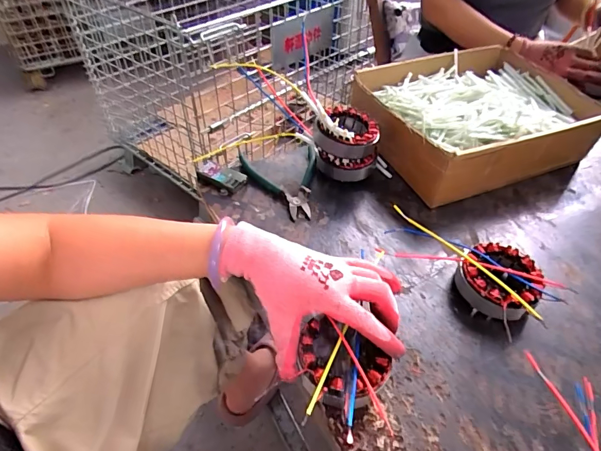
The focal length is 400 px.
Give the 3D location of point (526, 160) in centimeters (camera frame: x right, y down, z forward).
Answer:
(31.2, -9.0, 55.2)

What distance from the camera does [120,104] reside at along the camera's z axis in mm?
1312

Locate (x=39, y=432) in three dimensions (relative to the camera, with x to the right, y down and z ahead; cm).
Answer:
(-23.6, 18.7, 36.1)

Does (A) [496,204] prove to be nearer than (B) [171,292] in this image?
No

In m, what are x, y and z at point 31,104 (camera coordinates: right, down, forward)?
(-1.200, -0.538, 1.782)

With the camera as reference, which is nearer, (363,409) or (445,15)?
(363,409)

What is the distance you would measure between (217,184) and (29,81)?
182.4 cm

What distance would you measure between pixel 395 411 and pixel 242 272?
0.615 feet

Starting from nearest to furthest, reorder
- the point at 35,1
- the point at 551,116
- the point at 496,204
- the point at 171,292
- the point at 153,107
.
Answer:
the point at 171,292 → the point at 496,204 → the point at 551,116 → the point at 153,107 → the point at 35,1

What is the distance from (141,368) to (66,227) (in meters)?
0.17

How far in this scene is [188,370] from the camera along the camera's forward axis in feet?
1.60

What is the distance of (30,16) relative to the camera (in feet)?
5.59

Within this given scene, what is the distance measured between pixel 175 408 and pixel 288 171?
0.35 meters

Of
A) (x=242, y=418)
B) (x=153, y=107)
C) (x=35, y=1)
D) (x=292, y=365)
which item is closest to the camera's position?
(x=292, y=365)

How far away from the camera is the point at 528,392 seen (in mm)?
376

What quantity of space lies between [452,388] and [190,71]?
953 mm

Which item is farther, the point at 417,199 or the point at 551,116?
the point at 551,116

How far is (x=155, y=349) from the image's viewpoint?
0.43m

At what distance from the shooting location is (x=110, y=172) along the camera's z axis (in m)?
1.50

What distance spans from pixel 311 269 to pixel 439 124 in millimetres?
319

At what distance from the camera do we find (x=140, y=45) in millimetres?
1089

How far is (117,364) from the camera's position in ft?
1.32

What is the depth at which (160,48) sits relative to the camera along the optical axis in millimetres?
1037
